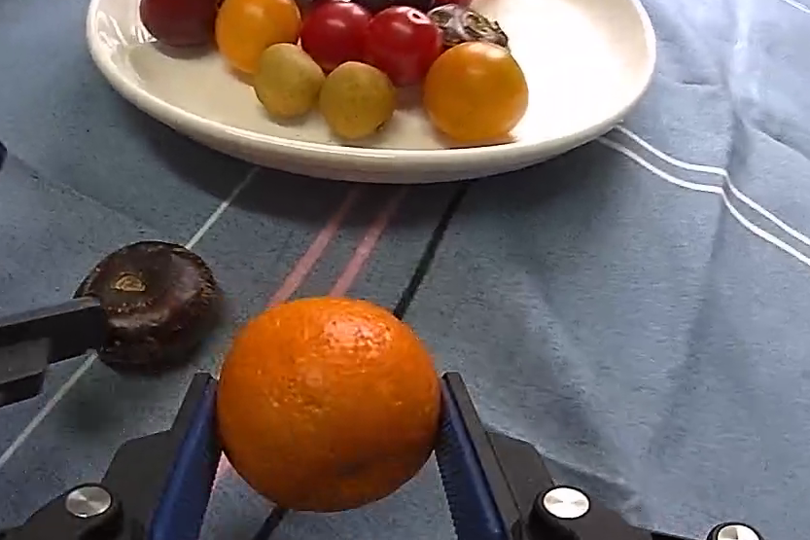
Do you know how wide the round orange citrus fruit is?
approximately 4.2 cm
